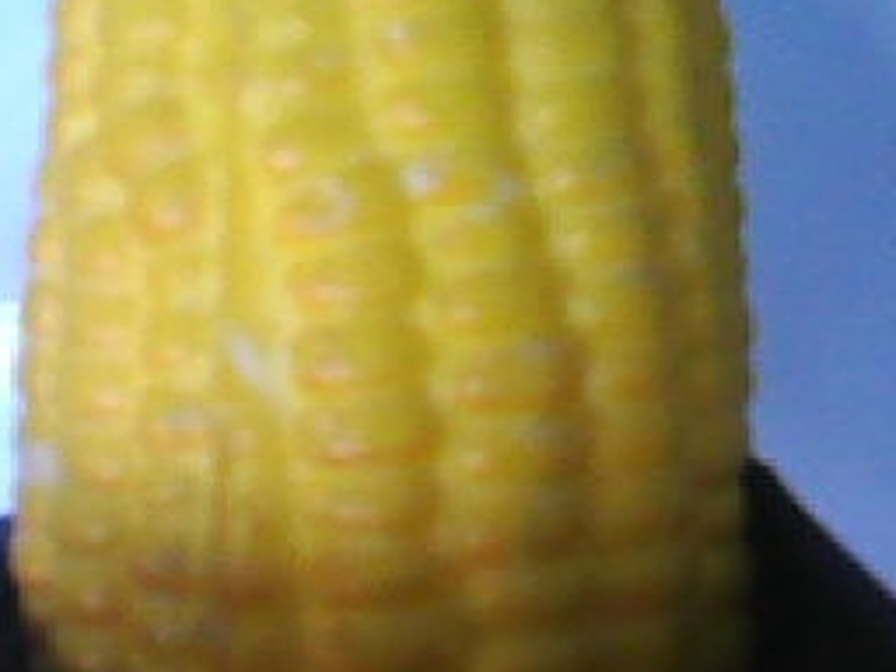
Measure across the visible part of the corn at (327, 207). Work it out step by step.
Actual size ≈ 4.2 cm
Edge pixels: (39, 211), (735, 202)
Size in the image = √((735 − 39)² + (211 − 202)²) = 696 px
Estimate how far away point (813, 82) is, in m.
0.178
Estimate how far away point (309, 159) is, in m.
0.092
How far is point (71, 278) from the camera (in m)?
0.100
